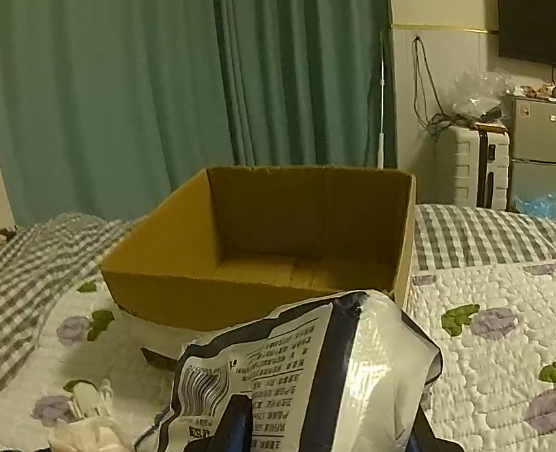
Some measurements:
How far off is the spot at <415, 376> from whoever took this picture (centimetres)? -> 9.7 cm
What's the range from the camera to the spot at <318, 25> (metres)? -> 1.988 m
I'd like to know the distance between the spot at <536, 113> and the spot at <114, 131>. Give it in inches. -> 67.6 in
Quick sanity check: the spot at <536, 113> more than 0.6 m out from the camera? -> yes
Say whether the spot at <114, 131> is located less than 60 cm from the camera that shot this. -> no
